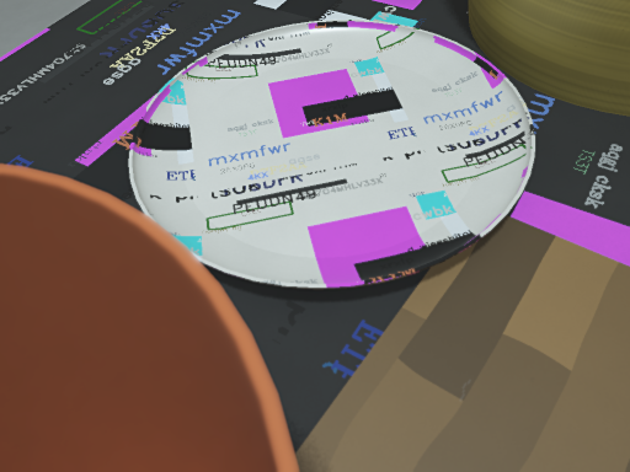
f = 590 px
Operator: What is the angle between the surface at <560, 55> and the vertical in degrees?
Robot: 7
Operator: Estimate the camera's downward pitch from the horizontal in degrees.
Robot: 50
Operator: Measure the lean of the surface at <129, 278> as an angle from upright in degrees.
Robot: 0
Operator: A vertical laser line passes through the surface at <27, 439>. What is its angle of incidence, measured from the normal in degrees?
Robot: 85
